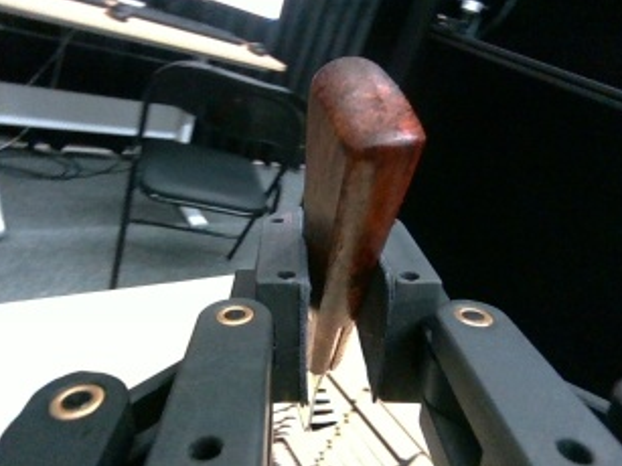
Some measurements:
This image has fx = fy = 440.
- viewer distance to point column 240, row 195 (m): 1.25
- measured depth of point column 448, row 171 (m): 1.41
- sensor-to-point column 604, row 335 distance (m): 1.07
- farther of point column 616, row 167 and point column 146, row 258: point column 146, row 258
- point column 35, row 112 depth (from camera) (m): 1.53
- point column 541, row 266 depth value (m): 1.18
